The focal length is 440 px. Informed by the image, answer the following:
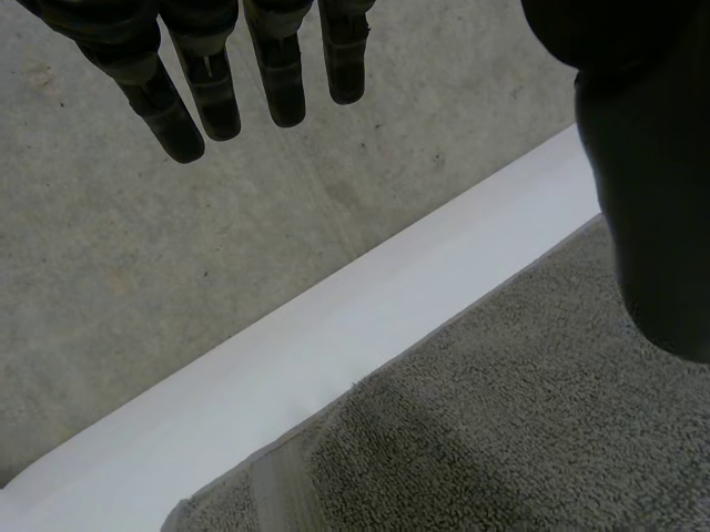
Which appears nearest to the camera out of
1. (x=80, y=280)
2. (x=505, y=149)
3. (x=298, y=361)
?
(x=298, y=361)

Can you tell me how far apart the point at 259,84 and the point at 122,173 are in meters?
0.23

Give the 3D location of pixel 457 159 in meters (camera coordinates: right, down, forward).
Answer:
(0.177, -0.193, 0.758)

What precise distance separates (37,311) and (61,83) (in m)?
0.29

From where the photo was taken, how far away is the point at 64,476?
0.49m

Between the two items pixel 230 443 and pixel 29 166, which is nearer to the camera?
pixel 230 443

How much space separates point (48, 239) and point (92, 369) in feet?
0.59

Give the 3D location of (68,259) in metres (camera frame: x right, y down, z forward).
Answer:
(-0.374, -0.013, 0.561)

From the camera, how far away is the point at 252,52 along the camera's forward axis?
2.020ft

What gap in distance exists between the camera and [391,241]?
70.8cm

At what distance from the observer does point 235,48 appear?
1.993 feet

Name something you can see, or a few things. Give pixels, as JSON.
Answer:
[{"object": "towel", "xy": [510, 421]}]

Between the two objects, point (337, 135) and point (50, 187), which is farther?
point (337, 135)

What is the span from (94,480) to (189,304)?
0.25 metres

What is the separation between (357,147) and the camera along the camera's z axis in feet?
2.26

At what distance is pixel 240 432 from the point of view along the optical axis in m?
0.40

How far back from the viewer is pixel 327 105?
26.15 inches

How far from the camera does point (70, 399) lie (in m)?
0.58
